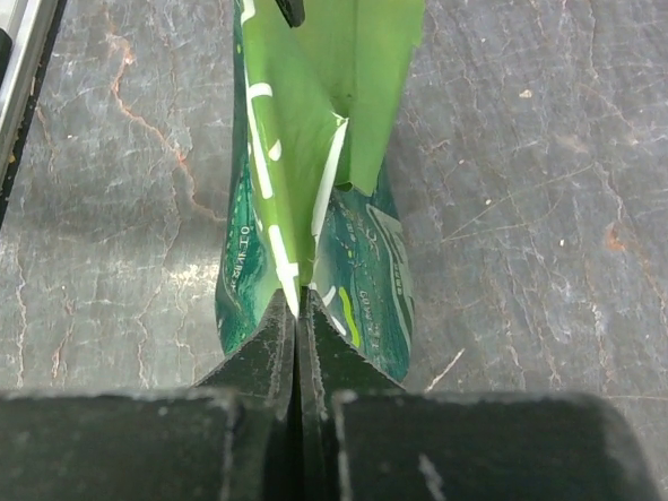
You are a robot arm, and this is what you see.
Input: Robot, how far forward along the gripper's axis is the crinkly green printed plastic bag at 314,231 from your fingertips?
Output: 16 millimeters
